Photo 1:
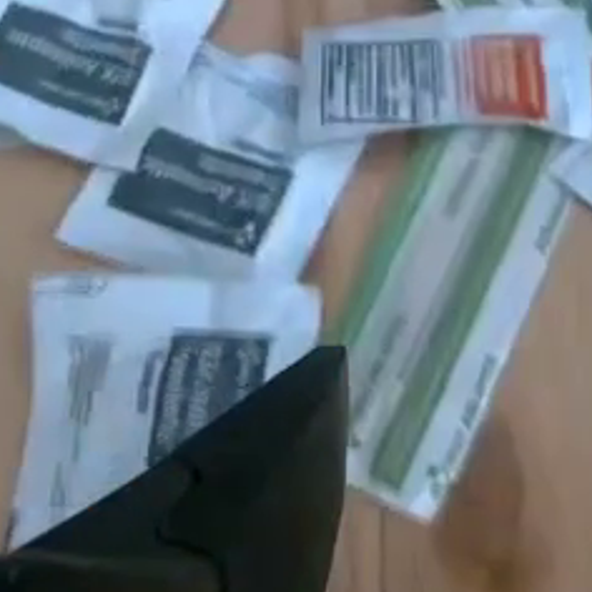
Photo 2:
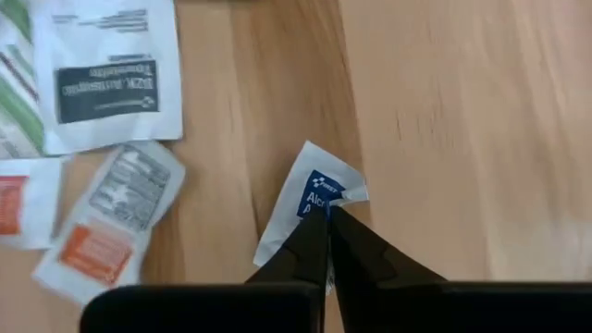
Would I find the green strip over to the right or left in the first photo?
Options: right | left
right
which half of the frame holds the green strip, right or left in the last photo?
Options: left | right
left
